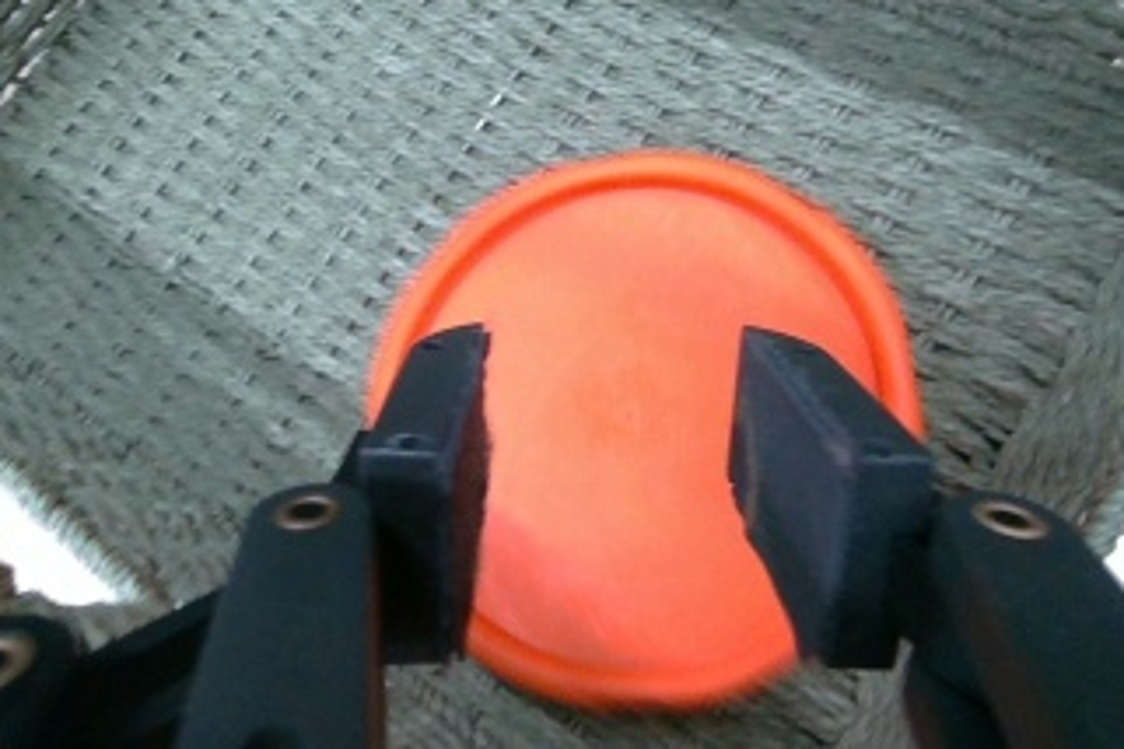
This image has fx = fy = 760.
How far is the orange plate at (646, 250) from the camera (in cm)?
20.2
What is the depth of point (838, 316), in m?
0.20
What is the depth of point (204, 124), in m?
0.29
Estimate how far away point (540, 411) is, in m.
0.21
